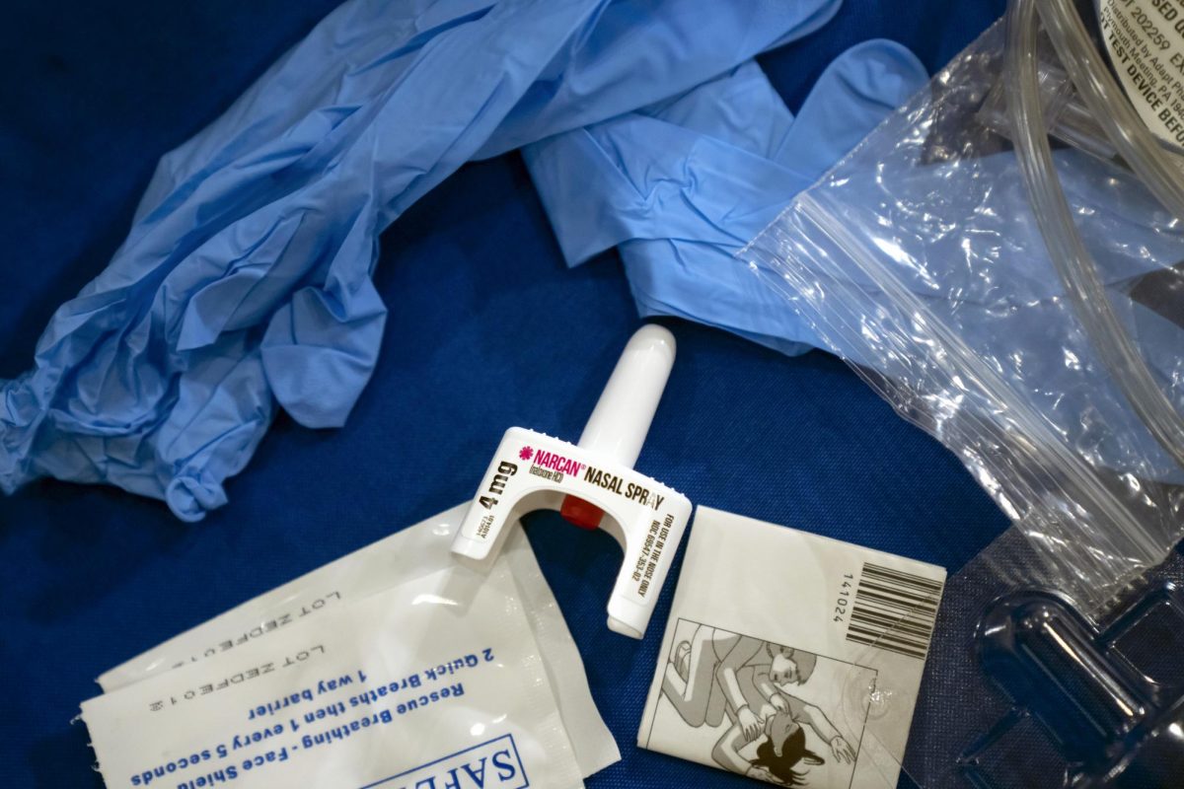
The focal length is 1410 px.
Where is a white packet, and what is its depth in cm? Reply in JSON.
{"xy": [385, 575], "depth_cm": 30.0}
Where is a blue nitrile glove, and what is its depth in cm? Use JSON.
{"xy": [711, 182], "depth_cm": 30.2}
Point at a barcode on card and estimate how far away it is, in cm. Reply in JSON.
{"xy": [894, 610], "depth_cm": 29.5}
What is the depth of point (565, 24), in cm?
29.1
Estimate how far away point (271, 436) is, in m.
0.307
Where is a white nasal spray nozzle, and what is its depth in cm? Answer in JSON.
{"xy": [594, 482], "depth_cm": 27.5}
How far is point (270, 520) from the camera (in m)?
0.304
